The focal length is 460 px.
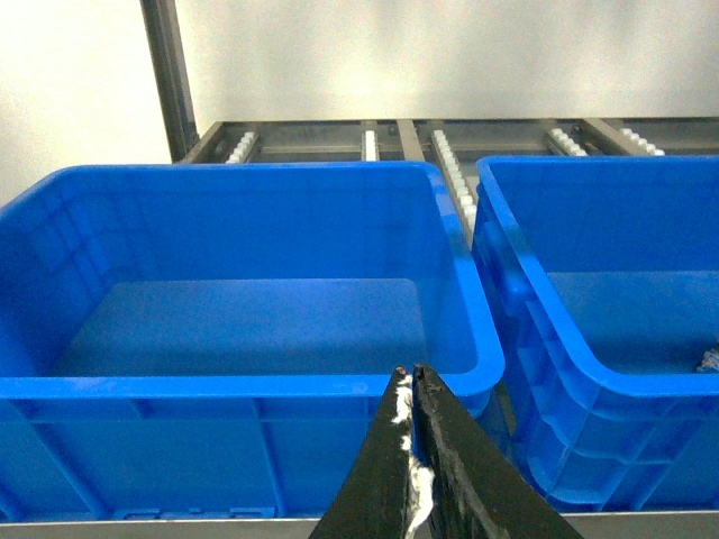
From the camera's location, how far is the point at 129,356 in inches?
19.40

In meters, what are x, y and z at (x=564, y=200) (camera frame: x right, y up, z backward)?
(0.225, 0.096, -0.524)

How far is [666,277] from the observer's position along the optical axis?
1.908ft

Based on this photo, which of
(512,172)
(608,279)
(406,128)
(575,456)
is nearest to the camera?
(575,456)

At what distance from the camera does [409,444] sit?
0.075 meters

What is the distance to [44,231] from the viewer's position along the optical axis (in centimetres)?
46.8

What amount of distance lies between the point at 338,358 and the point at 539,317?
24.0cm

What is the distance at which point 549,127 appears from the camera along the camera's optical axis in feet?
3.622

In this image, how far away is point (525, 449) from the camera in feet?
1.169

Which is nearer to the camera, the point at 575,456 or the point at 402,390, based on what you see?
the point at 402,390

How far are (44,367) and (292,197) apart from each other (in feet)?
1.032

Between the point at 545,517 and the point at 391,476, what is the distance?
0.072ft

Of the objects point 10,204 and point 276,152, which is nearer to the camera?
point 10,204

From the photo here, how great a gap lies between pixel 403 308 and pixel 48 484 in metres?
0.367

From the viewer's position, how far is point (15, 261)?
43.2cm

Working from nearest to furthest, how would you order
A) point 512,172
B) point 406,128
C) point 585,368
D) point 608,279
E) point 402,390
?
point 402,390 < point 585,368 < point 512,172 < point 608,279 < point 406,128

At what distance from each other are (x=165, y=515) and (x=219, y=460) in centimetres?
9.1

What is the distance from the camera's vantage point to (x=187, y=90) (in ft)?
2.984

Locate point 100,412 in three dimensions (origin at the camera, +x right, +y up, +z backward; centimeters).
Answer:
(-15.4, -7.4, -25.9)

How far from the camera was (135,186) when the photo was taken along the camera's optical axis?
510 mm

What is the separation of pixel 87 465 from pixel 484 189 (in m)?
0.399

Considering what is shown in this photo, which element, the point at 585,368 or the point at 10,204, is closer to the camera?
the point at 585,368

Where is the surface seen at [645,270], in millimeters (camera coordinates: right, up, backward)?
(361, 17, -592)
